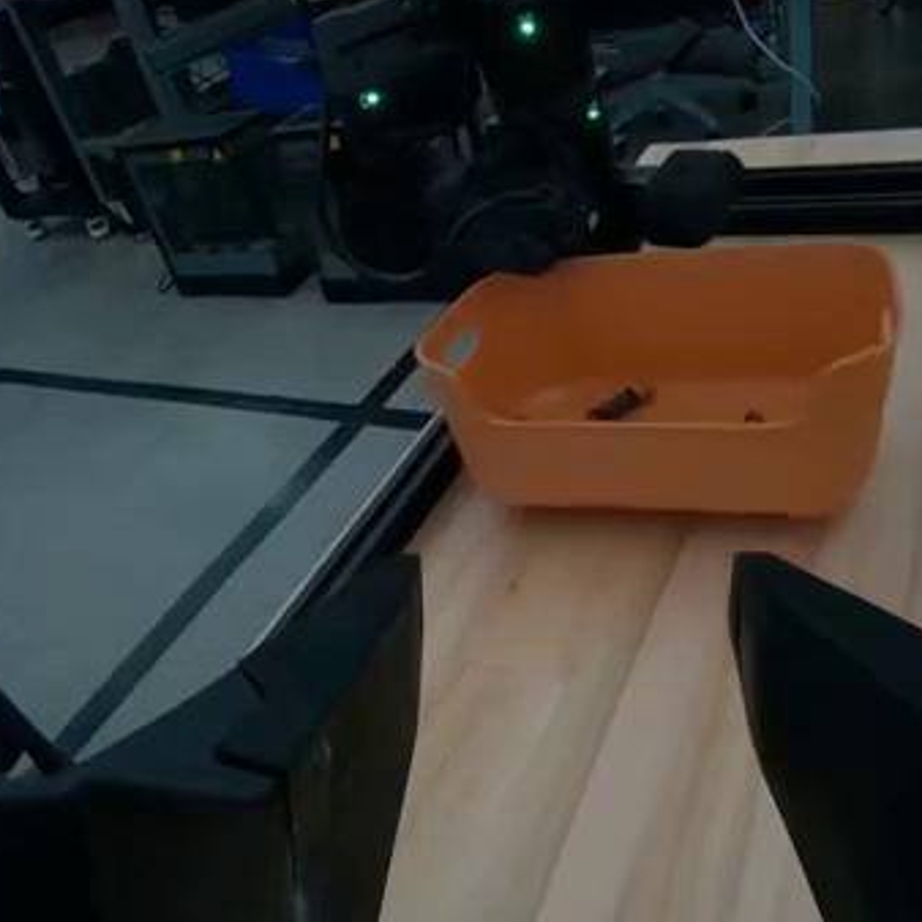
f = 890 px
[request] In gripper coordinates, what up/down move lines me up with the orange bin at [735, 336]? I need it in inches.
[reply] 1.8 inches down.
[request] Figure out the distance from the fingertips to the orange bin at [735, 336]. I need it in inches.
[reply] 13.7 inches.
